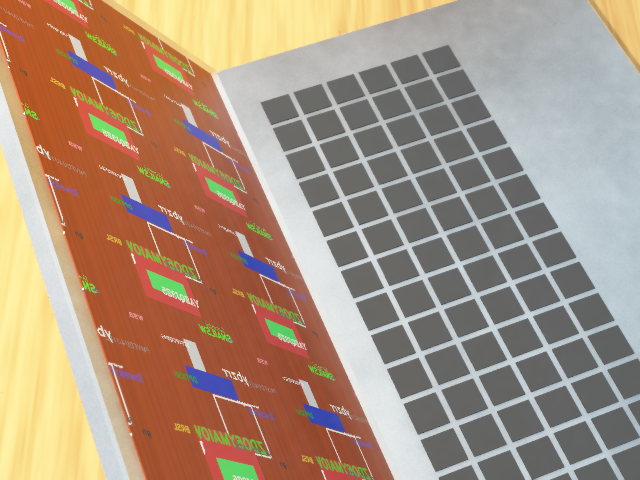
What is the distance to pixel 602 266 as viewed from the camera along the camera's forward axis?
1.906ft

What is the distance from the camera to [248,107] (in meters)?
0.635

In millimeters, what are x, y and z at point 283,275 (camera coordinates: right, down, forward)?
(-17, 16, 548)

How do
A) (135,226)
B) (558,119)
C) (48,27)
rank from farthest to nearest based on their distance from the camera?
1. (558,119)
2. (48,27)
3. (135,226)

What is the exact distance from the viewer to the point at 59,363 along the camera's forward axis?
56.6cm

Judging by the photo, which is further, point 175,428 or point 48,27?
point 48,27

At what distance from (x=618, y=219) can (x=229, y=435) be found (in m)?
0.270

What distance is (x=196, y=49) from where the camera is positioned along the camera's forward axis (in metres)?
0.673

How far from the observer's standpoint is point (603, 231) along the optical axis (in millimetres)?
592

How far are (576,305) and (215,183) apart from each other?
182 millimetres

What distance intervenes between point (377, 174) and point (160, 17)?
173 millimetres

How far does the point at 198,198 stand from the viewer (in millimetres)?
518

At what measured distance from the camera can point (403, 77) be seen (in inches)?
25.39

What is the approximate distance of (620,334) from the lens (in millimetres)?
560

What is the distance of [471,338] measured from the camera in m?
0.558

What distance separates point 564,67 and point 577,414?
8.19 inches

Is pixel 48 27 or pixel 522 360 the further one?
pixel 522 360

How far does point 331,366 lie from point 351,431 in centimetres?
3.6

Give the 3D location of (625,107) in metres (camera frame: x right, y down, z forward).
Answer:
(0.164, -0.071, 0.635)

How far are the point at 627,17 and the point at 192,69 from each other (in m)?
0.258

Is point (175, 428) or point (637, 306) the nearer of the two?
point (175, 428)

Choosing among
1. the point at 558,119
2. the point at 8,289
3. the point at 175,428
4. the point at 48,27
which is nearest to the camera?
the point at 175,428

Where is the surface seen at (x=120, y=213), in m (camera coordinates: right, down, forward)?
(-0.075, -0.010, 0.445)
